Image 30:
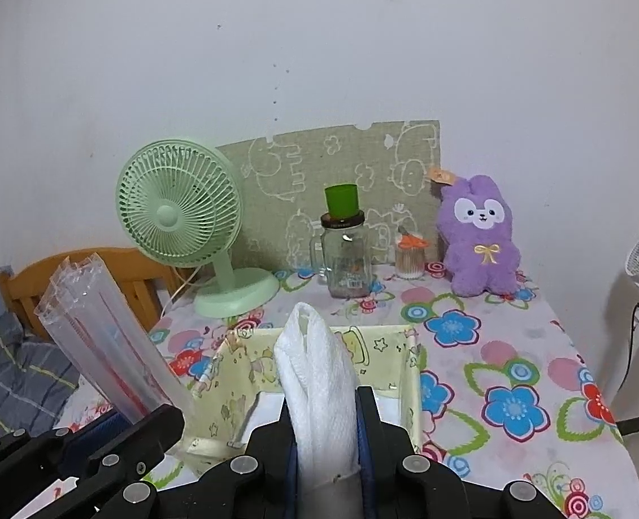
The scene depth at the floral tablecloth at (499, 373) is 36.3cm.
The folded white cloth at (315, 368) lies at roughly 9.0cm from the camera.
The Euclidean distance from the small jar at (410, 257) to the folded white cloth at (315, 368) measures 53.9cm.
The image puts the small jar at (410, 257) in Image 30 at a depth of 60.3cm.
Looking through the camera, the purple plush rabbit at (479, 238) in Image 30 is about 52.5cm away.
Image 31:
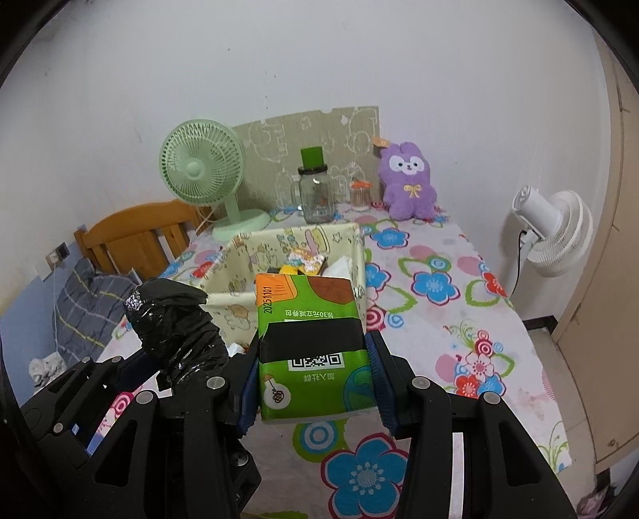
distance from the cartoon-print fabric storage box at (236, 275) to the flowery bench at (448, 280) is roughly 33.4cm
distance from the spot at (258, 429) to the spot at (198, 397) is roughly 19.4cm
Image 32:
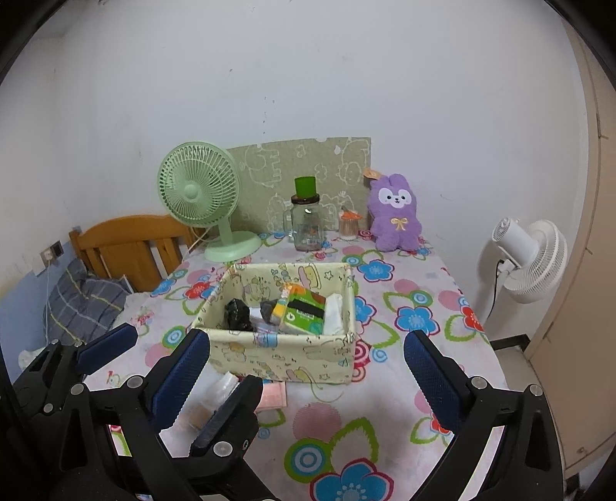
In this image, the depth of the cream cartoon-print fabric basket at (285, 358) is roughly 25.8cm.
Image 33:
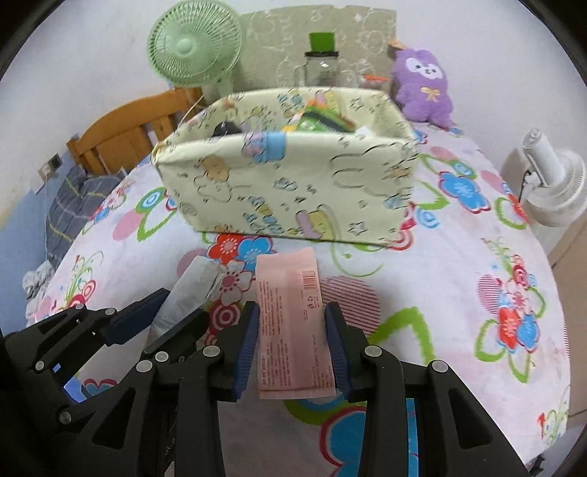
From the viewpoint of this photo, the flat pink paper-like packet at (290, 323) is 11.4cm away.
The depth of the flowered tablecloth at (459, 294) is 14.4cm.
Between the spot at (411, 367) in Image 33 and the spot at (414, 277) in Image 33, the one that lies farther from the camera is the spot at (414, 277) in Image 33.
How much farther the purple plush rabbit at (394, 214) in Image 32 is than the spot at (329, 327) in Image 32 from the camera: 26.1cm.
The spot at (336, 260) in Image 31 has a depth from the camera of 37.3cm.
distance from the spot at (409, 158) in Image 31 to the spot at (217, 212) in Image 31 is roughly 60.9cm
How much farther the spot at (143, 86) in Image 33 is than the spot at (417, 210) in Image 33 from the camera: 28.8cm.
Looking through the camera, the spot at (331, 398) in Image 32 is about 26.4cm away.
